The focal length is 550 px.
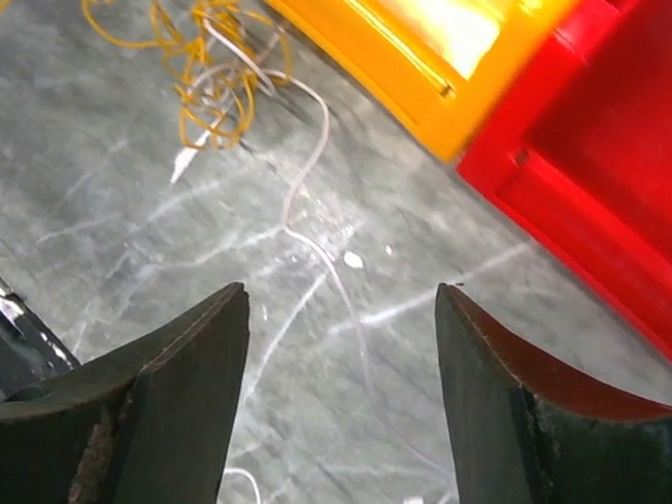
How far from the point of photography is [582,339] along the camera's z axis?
20.2 centimetres

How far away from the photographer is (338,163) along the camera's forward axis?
222 mm

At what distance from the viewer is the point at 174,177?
0.245 metres

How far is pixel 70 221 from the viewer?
0.265 metres

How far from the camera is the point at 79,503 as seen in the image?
6.5cm

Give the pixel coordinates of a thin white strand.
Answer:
(324, 131)

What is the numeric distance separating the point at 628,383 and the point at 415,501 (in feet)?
0.323

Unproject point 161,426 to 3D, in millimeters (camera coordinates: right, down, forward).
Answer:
(-28, 28, 88)

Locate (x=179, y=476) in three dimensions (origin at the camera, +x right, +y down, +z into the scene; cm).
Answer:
(-2.7, 3.9, 9.7)

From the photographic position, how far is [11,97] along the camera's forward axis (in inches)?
10.51

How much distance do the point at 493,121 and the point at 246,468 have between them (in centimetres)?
18.9

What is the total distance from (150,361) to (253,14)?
0.578 ft

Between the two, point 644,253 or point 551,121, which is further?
point 551,121

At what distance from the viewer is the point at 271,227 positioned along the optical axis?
234 millimetres

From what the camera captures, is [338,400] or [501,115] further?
[338,400]

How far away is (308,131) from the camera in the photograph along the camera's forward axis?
8.80 inches

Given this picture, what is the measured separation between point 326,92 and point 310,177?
1.38 inches

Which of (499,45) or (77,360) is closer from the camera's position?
(499,45)
